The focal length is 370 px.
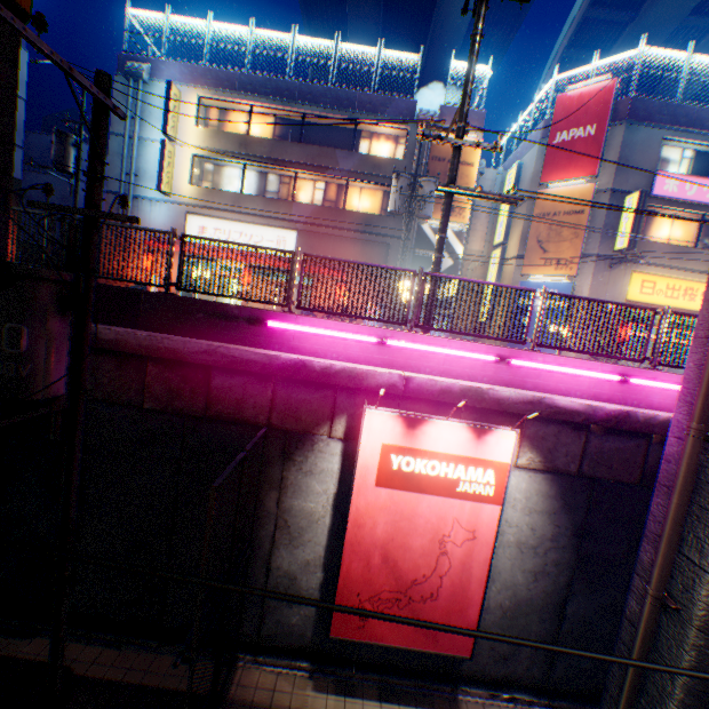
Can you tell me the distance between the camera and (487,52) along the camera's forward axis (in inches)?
1279

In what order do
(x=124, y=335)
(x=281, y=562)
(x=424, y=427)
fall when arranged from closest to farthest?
(x=424, y=427), (x=124, y=335), (x=281, y=562)

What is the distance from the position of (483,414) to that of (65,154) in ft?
67.2

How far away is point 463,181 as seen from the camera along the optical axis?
19.3m

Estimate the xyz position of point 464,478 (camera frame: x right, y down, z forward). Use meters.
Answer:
(1.93, 2.18, 6.39)

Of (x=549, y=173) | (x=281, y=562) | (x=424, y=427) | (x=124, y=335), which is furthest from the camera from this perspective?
(x=549, y=173)

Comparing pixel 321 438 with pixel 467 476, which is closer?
pixel 467 476

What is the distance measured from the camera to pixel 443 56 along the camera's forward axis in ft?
103

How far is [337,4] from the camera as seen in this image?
98.1 ft

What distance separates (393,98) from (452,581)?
2156cm

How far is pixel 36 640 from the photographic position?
7161 mm

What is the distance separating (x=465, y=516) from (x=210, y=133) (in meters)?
21.8

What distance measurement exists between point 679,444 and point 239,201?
20503mm

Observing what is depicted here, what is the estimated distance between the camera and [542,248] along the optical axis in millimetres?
18664

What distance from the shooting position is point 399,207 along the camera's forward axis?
53.9ft

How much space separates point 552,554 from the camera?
23.6 feet

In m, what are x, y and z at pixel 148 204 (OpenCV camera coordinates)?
(-11.16, -8.12, 19.92)

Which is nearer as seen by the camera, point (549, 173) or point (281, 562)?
point (281, 562)

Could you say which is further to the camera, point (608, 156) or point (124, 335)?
point (608, 156)

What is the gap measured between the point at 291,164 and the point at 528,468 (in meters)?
18.9

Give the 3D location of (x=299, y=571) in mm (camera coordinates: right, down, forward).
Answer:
(-1113, 4356, 7325)

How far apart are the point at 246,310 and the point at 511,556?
7143 millimetres

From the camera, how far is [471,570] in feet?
21.5
